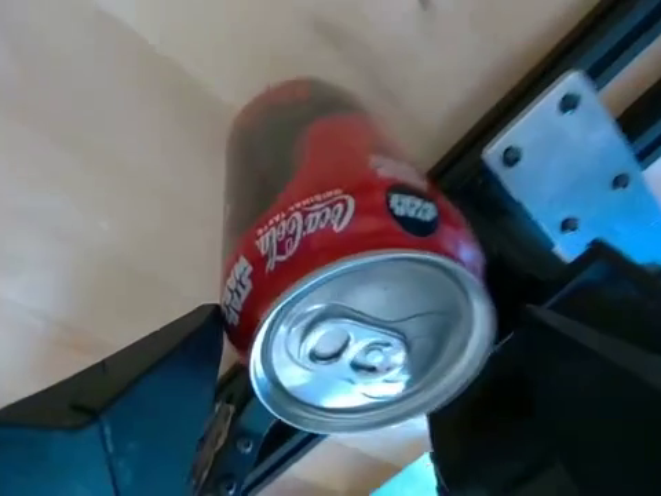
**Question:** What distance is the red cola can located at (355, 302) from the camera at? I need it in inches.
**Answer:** 3.5 in

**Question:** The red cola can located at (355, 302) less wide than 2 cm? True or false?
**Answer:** False

